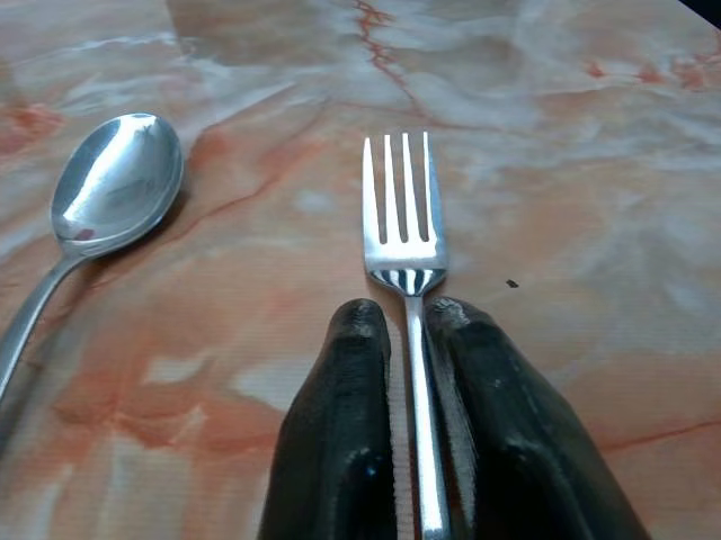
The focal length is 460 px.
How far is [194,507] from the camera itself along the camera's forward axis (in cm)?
9.0

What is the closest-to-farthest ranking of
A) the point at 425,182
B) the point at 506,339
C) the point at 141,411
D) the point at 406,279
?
the point at 506,339 → the point at 141,411 → the point at 406,279 → the point at 425,182

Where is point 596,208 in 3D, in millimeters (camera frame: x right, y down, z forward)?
(76, -18, 146)

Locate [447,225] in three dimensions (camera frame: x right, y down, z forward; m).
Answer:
(0.027, -0.012, 0.143)

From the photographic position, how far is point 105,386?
11.0cm

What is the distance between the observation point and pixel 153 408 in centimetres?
10.6

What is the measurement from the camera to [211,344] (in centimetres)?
11.7

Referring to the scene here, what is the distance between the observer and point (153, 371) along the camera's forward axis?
0.369 ft

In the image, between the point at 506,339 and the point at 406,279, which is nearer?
the point at 506,339

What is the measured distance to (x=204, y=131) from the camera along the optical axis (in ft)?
0.634

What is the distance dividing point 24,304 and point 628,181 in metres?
0.187

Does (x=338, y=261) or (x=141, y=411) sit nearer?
(x=141, y=411)

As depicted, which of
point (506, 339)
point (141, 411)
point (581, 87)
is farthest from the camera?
point (581, 87)

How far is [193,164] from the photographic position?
0.575ft

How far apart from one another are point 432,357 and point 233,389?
47mm

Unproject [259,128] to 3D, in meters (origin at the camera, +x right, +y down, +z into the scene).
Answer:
(-0.042, -0.057, 0.192)

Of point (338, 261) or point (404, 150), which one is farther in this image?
point (404, 150)

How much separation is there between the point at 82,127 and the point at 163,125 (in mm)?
71

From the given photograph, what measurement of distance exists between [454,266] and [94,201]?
0.107m

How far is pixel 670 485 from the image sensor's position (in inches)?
3.52

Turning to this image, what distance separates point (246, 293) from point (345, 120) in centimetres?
9.8

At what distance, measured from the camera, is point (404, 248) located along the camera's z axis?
0.133 meters

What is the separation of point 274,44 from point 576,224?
0.201 metres
